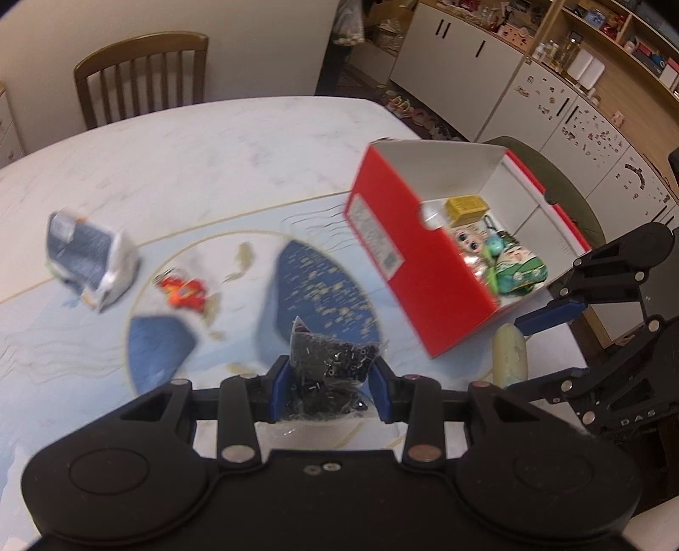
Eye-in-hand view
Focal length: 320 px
Question: Work out how far the red box at 425,271 is from the camera's viewpoint. Use centimeters. Tell me briefly.
Answer: The depth of the red box at 425,271 is 28.8 cm.

Question: From the camera, how far is the blue picture mat at 323,293 in centimeters? Answer in a sentence.
Answer: The blue picture mat at 323,293 is at a depth of 32.4 cm.

Question: please estimate depth for the point at 513,64
Use centimeters. Tell me briefly.
Answer: The camera depth at the point at 513,64 is 135.2 cm.

Question: What's the camera depth reading for the point at 531,61 in centimeters? Answer in a sentence.
Answer: Relative to the camera, the point at 531,61 sits at a depth of 124.5 cm.

Question: How far into the scene is the point at 183,333, counting from the camera in centimeters? Answer in a sentence.
Answer: From where the picture was taken, the point at 183,333 is about 26.5 cm away.

